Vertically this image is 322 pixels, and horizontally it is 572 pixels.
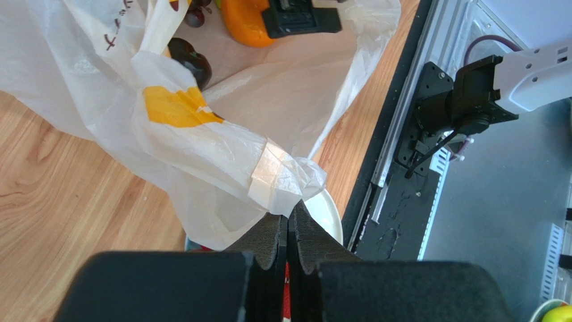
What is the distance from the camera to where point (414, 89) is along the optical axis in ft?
1.631

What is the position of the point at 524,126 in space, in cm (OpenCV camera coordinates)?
(50.3, -8.0, 61.5)

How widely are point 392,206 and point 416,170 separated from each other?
0.246ft

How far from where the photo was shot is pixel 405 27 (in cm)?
50.7

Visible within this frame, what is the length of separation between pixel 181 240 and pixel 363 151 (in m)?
0.288

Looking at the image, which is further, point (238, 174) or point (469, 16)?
point (469, 16)

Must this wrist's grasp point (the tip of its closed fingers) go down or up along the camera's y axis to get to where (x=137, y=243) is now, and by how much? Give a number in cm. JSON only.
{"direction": "down", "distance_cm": 7.0}

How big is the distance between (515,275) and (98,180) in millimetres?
725

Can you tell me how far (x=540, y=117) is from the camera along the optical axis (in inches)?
25.26

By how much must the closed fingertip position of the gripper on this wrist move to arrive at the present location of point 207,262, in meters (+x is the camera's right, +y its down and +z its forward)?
(-0.009, -0.008, -0.116)

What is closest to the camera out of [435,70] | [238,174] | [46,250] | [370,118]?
[238,174]

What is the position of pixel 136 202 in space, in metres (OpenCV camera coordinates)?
(-0.171, 0.044, 0.322)

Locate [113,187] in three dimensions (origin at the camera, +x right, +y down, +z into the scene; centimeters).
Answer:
(-19.2, 2.6, 31.4)

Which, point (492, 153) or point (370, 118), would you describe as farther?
point (492, 153)

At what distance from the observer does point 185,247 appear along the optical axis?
1.092 feet

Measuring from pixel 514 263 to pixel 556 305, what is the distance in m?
0.113

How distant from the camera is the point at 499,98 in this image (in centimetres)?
34.9

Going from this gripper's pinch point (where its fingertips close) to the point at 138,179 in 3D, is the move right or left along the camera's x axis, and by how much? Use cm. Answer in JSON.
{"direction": "left", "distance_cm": 17.0}

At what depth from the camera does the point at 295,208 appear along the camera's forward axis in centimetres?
12.0

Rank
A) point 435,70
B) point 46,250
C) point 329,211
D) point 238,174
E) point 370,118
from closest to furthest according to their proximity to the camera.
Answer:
point 238,174
point 46,250
point 329,211
point 370,118
point 435,70

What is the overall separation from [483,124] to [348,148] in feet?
0.587

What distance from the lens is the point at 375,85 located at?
0.471 metres

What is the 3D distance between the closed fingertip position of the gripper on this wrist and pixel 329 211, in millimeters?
267

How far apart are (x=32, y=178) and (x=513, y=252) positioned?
30.29 inches

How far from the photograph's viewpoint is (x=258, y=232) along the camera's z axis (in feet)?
0.305

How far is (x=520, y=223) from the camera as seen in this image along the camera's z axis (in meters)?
0.583

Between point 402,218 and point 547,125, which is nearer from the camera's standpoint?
point 402,218
